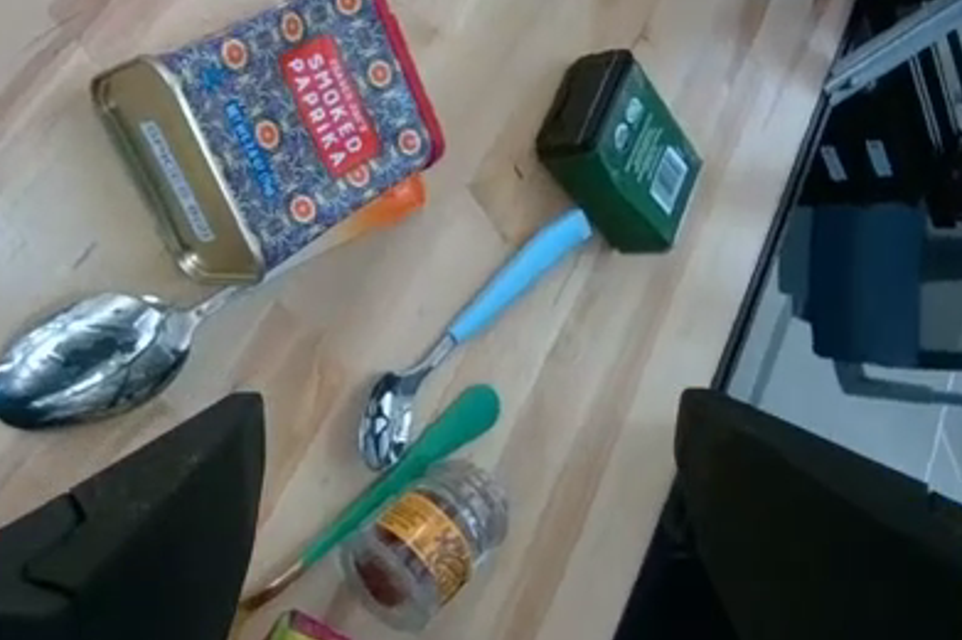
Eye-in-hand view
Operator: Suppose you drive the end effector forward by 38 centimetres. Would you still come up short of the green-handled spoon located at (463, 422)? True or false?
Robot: False.
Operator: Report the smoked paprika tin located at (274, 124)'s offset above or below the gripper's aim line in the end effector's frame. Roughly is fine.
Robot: Up: 2 centimetres.
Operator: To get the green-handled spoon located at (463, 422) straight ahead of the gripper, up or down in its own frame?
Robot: Down.
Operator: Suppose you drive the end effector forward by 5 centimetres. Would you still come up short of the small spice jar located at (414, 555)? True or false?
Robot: True.
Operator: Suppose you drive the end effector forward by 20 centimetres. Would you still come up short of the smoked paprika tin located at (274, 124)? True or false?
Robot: False.
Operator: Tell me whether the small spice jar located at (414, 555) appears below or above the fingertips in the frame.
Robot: Below.
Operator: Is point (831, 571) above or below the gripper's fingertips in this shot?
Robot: Below.
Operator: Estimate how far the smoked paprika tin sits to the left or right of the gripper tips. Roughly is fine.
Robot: Left: 5 centimetres.
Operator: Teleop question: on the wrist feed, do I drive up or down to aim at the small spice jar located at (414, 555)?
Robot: Down.
